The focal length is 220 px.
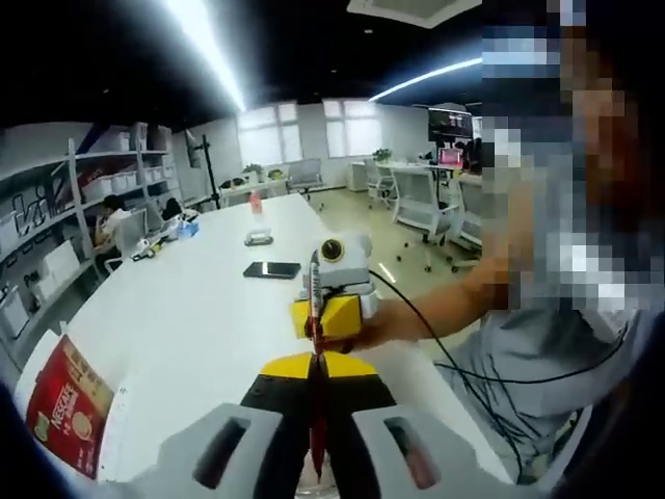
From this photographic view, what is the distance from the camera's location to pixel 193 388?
276 mm

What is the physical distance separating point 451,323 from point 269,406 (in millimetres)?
343

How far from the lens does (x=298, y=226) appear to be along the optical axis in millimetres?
973

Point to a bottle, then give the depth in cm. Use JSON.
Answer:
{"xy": [255, 203], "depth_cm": 131.2}

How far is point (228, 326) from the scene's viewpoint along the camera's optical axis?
425mm

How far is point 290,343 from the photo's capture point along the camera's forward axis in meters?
0.378

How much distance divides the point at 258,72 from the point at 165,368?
3937mm

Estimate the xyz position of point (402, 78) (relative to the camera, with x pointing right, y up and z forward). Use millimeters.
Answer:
(1485, 3369, 3088)

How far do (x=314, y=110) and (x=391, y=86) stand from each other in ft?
5.938

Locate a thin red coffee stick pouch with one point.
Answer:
[315,339]

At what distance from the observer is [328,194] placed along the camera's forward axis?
15.425 feet

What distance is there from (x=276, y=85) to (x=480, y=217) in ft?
13.361

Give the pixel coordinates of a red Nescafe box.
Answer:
[64,414]

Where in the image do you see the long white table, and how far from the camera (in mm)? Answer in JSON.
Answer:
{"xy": [197, 312], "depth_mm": 470}

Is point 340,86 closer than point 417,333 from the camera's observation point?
No

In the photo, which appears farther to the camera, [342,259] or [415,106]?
[415,106]

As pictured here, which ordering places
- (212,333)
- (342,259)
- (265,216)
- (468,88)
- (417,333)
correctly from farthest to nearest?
(468,88) → (265,216) → (212,333) → (417,333) → (342,259)

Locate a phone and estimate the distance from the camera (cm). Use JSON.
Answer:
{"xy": [272, 270], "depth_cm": 62.3}

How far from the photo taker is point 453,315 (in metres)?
0.309

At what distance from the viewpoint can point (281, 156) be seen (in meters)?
4.474

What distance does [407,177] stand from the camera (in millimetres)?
1701

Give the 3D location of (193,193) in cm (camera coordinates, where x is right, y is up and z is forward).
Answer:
(-281.7, 121.7, 392.4)
